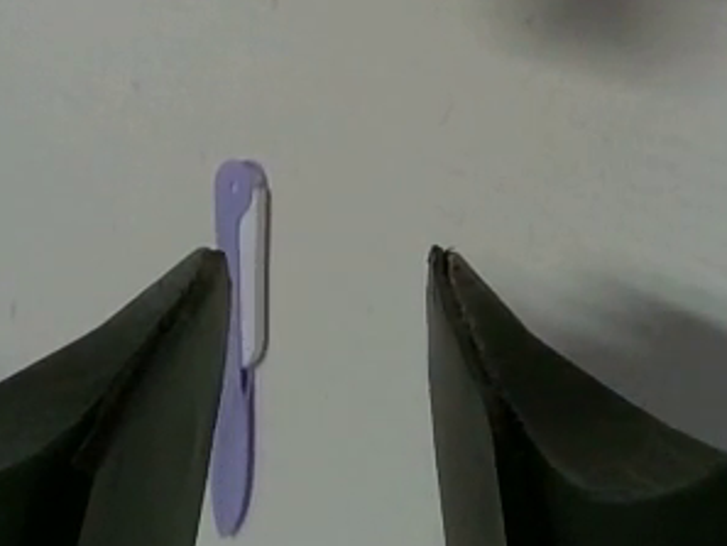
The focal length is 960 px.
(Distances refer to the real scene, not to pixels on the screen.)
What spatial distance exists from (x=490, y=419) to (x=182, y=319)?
4.4 cm

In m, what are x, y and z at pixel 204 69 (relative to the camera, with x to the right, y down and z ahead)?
(-0.045, -0.058, 0.270)

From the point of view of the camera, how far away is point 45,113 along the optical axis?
13.43 inches

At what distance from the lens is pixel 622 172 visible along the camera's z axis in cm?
17.9

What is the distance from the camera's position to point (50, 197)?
343 mm

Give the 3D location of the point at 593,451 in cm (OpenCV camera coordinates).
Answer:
(1.8, 1.4, 7.8)

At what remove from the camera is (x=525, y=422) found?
3.40 inches

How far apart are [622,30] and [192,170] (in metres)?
0.144

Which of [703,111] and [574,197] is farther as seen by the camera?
[574,197]

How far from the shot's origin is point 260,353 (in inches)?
10.34

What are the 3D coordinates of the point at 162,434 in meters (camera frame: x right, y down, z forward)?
(-0.022, 0.018, 0.109)

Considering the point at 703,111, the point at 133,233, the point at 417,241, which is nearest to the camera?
the point at 703,111

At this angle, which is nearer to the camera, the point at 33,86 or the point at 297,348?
the point at 297,348

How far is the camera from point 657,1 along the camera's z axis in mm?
170

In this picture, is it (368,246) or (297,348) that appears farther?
(297,348)

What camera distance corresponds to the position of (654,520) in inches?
1.77

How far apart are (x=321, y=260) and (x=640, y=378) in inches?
3.53

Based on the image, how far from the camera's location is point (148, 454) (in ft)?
0.335

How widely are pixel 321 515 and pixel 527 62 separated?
127mm

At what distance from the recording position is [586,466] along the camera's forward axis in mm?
74

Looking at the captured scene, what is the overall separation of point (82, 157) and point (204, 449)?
209 mm

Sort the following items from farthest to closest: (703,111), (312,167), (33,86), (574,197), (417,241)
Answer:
(33,86) → (312,167) → (417,241) → (574,197) → (703,111)
